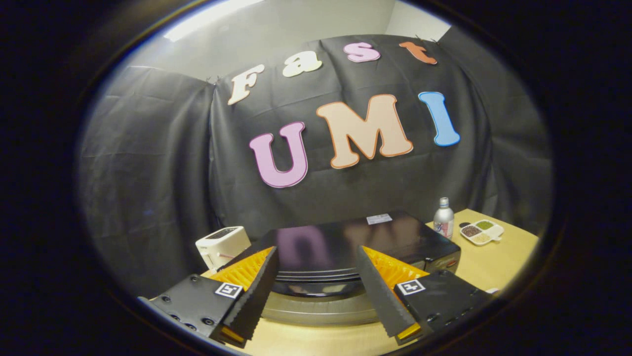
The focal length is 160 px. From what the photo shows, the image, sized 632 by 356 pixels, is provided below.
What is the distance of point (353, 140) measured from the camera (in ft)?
2.005

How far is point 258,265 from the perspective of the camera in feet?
0.341

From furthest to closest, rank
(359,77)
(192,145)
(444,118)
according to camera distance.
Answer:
(192,145), (359,77), (444,118)

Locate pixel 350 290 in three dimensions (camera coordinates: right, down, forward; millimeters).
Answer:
(33, 131, 135)

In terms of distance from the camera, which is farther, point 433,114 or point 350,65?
point 350,65

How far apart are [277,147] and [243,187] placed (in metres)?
0.288

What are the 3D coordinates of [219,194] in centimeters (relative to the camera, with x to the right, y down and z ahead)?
(-55.5, 6.1, 77.8)

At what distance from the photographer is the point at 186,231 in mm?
595

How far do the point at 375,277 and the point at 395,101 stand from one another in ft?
2.388

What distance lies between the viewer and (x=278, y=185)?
0.705 metres

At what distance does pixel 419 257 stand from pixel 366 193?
49.1 cm

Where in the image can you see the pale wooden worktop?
(493, 262)

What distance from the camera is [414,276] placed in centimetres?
7.6

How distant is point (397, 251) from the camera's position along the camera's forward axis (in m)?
0.171

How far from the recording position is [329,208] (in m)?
0.665

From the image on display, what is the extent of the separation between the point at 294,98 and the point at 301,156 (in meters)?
0.336

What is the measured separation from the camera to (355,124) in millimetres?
602

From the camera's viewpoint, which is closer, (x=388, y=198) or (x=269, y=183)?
(x=388, y=198)
